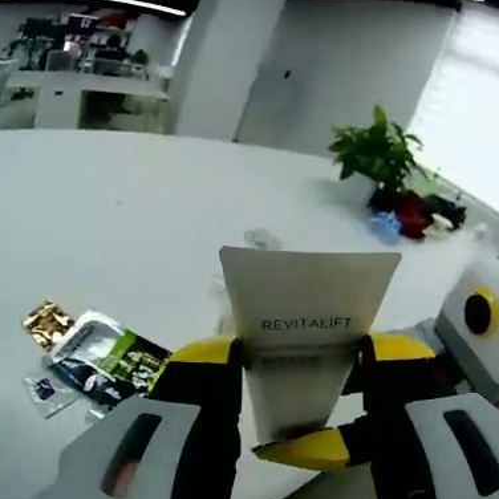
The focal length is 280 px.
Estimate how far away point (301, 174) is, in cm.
119.6
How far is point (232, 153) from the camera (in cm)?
112.4
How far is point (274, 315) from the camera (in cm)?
9.1
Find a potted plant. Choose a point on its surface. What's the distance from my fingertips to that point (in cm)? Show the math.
Where the fingertips would meet: pixel (287, 325), depth ≈ 12.4 cm
Potted plant: pixel (376, 151), depth ≈ 100.3 cm
Ahead = object depth - fingertip depth = 100.3 - 12.4 = 87.9 cm
Right of the fingertips ≈ 31.5 cm
Down from the fingertips ≈ -29.4 cm
Distance = √(ahead² + right² + down²) = √(87.9² + 31.5² + (-29.4)²) = 97.9 cm
